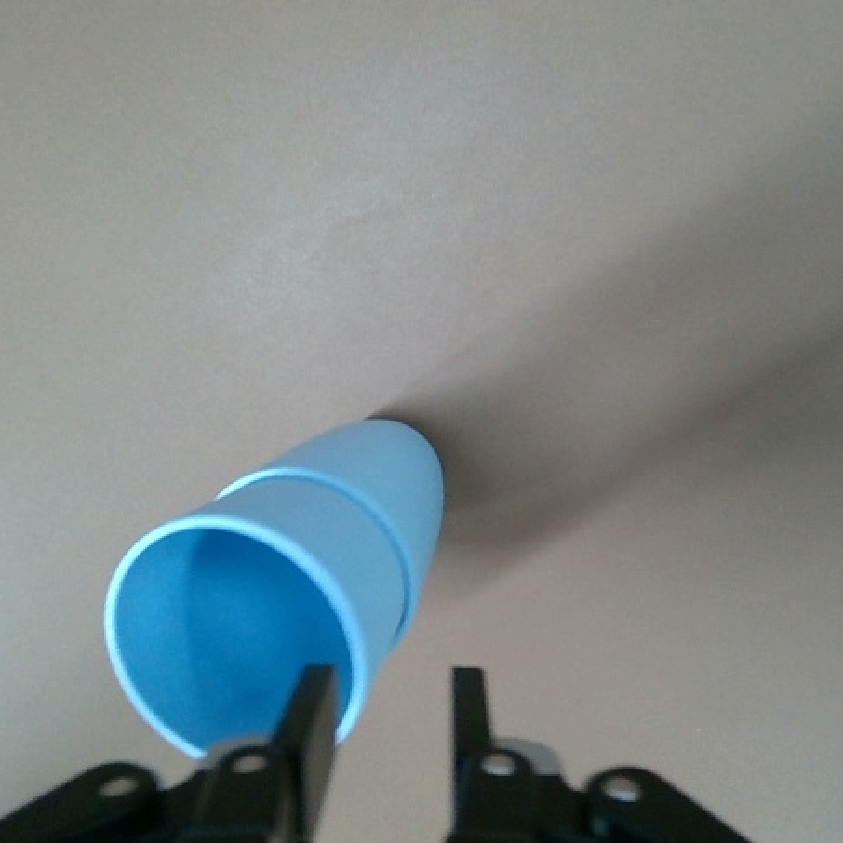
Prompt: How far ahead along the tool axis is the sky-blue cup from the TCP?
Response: Estimated 0.025 metres.

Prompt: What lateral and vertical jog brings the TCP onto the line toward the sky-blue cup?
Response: Move 0.016 metres to the left and 0.026 metres up.

